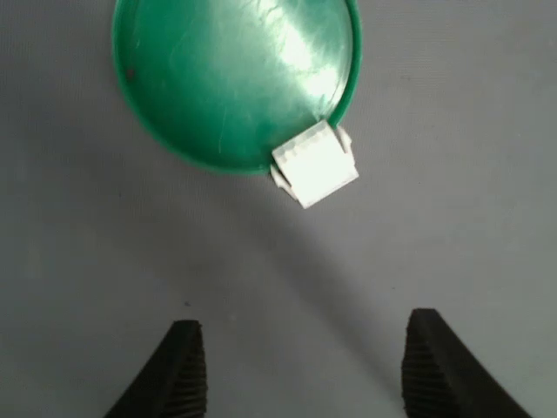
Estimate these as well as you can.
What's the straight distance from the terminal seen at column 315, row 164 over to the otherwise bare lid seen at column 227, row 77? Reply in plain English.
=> I'd say 44mm.
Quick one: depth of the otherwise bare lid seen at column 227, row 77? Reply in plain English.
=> Depth: 189mm.
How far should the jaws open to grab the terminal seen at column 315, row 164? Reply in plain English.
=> It's about 30mm across.
